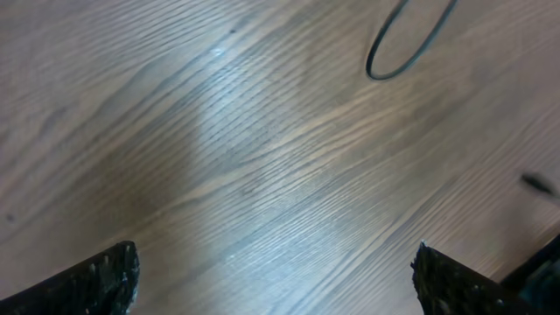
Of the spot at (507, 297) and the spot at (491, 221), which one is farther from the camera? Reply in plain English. When the spot at (491, 221) and the spot at (507, 297) are compared by camera distance, the farther is the spot at (491, 221).
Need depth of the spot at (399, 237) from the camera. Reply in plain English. In camera coordinates, the spot at (399, 237) has a depth of 36.1 centimetres.
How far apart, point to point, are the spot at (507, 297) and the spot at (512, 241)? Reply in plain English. The spot at (507, 297) and the spot at (512, 241) sit about 47.6 centimetres from each other.
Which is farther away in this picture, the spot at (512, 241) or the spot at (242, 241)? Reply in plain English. Between the spot at (512, 241) and the spot at (242, 241), the one lying at greater depth is the spot at (512, 241).
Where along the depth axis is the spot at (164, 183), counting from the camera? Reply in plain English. The distance between the lens and the spot at (164, 183) is 27.1 centimetres.
